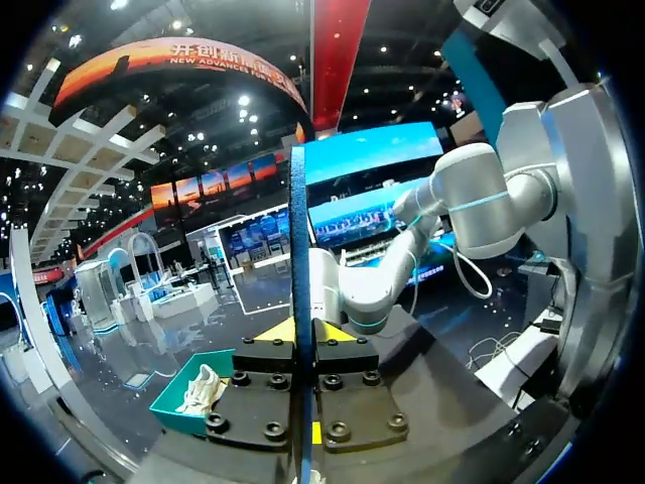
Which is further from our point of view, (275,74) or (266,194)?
(266,194)

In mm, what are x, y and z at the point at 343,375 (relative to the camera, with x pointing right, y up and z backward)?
(11, -54, -74)

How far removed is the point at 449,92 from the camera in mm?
4803

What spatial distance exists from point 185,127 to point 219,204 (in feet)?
8.78

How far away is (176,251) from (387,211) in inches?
251.26

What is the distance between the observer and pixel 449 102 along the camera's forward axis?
5.01m

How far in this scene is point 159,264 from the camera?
5055mm

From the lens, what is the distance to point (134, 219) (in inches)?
222.47

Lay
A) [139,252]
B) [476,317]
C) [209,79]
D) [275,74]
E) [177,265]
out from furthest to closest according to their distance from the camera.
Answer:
1. [177,265]
2. [139,252]
3. [275,74]
4. [209,79]
5. [476,317]

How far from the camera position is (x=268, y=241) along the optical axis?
6110mm

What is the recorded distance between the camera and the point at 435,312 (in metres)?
1.95

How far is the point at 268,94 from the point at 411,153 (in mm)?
3775

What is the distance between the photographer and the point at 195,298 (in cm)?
436.7

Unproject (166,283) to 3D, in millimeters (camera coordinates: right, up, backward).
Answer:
(-3817, -1093, -4457)

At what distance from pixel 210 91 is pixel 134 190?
4585 mm

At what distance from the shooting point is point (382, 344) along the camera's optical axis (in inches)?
27.59

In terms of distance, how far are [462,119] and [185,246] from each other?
9.88 m

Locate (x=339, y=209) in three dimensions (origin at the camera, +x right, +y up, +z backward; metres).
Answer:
(0.256, 0.344, -2.266)

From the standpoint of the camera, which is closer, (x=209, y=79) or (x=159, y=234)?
(x=209, y=79)

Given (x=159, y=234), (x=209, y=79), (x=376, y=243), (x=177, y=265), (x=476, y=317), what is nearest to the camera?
(x=476, y=317)

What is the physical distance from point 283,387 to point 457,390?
1.847ft

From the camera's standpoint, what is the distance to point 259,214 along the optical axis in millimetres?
6091
